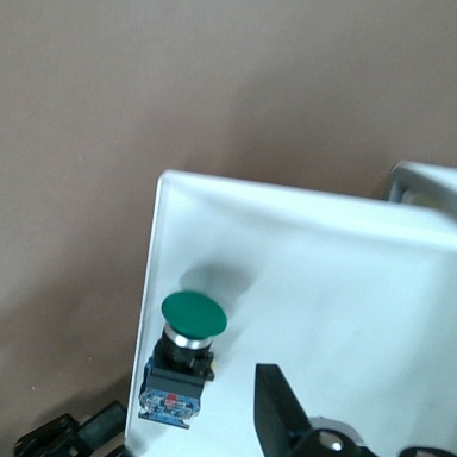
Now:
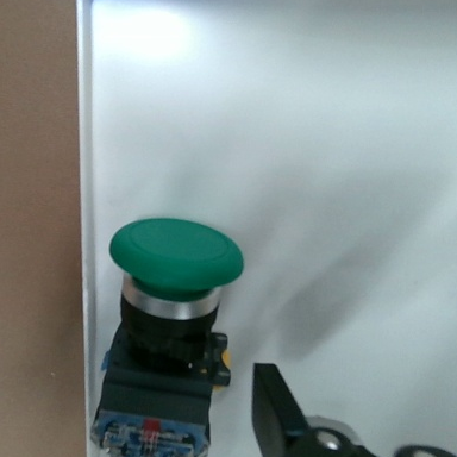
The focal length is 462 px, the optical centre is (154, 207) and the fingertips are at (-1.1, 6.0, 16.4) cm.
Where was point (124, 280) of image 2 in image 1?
[166, 324]
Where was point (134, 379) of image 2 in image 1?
[166, 374]
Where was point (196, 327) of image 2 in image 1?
[200, 352]
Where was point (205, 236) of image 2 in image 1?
[211, 308]
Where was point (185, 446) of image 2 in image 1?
[187, 409]
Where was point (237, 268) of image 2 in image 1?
[223, 327]
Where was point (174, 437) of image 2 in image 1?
[182, 404]
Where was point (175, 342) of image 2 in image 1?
[188, 358]
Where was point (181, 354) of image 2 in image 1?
[191, 364]
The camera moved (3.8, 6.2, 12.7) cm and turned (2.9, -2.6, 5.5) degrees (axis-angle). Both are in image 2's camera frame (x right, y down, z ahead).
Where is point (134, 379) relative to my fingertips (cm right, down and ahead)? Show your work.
Match in image 1: (166, 374)
Lens distortion: small
With the camera's turn undone = (166, 374) rotated by (-2.9, 2.6, -5.5) degrees = (205, 398)
Shift in x = 205 - 134 = 71 px
Pixels from centre = 205 - 154 = 51 px
Depth = (focal length × move right - pixels from centre × move ahead) / shift = (462 × 3.8 - 51 × 12.7) / 71 = (1755.6 - 647.7) / 71 = 1107.9 / 71 = 15.6 cm
Right of the camera = (x - centre x) × depth / focal length = (134 - 154) × 15.6 / 462 = -0.7 cm
Down from the camera = (y - centre y) × depth / focal length = (379 - 207) × 15.6 / 462 = 5.8 cm
Offset = (right, down, depth) - fingertips = (-0.7, 5.8, 15.6) - (-1.1, 6.0, 16.4) = (0.4, -0.2, -0.8) cm
Between the fingers? yes
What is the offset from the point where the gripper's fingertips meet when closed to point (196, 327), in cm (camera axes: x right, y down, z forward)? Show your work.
Match in image 1: (200, 352)
Lens distortion: small
With the camera's turn undone = (200, 352) rotated by (-2.9, 2.6, -5.5) degrees = (237, 373)
Shift in y = 373 - 327 = 46 px
Pixels from centre = 373 - 207 = 166 px
Depth = (focal length × move down - pixels from centre × move ahead) / shift = (462 × 6.2 - 166 × 12.7) / 46 = (2864.4 - 2108.2) / 46 = 756.2 / 46 = 16.4 cm
Right of the camera = (x - centre x) × depth / focal length = (196 - 154) × 16.4 / 462 = 1.5 cm
Down from the camera = (y - centre y) × depth / focal length = (327 - 207) × 16.4 / 462 = 4.3 cm
Offset = (right, down, depth) - fingertips = (1.5, 4.3, 16.4) - (-1.1, 6.0, 16.4) = (2.6, -1.7, 0.0) cm
Between the fingers? maybe
